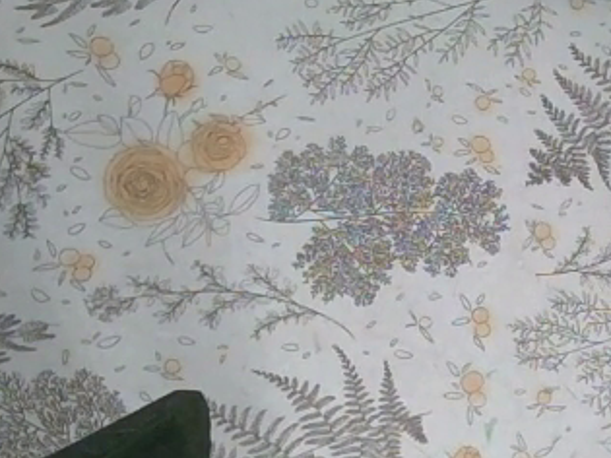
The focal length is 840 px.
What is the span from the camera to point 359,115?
0.461m

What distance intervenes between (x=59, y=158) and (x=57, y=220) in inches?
1.21

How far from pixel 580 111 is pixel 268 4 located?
0.185 m

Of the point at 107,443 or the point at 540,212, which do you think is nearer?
the point at 107,443

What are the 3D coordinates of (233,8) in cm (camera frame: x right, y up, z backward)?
(-3.5, 11.5, -46.3)

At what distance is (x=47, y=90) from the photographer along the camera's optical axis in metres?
0.448

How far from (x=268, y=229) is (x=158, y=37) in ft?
0.370

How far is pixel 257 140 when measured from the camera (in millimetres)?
454

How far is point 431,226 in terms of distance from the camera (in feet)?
1.496

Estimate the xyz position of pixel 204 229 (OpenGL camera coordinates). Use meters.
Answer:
(-0.049, -0.001, -0.444)

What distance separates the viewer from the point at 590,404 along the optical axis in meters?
0.450

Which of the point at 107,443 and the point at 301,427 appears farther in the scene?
the point at 301,427

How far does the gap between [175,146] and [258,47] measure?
6.9 centimetres

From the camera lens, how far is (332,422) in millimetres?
435

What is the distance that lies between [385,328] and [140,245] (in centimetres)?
13.1

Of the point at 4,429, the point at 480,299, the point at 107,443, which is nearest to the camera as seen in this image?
the point at 107,443

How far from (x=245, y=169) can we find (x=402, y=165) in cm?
8.4

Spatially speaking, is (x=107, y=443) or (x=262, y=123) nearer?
(x=107, y=443)

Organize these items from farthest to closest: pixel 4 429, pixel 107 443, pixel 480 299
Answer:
pixel 480 299
pixel 4 429
pixel 107 443

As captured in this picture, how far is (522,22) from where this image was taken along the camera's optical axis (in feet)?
1.574

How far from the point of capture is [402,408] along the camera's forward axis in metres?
0.440

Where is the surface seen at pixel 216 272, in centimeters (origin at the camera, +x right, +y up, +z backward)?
(-4.3, -2.3, -44.2)

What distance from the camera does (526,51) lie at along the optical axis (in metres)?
0.477
